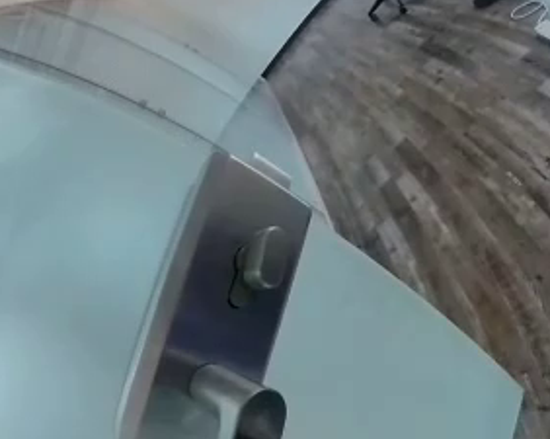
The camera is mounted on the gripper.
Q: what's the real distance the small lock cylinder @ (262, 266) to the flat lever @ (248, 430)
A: About 74 millimetres
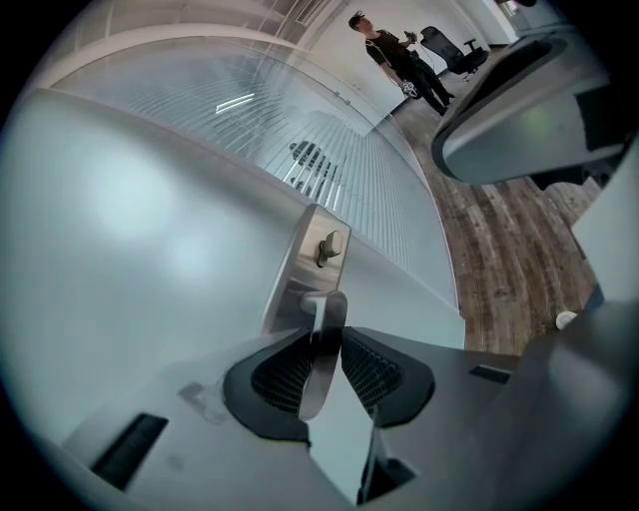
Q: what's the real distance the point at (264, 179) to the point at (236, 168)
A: About 52 millimetres
